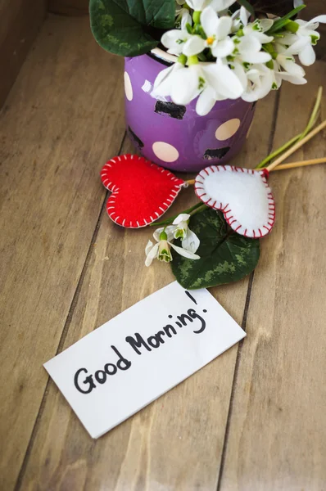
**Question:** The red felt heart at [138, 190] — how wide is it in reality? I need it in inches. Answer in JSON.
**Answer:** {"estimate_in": 1.6}

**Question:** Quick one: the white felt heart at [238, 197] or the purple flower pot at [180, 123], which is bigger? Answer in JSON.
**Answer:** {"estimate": "purple flower pot"}

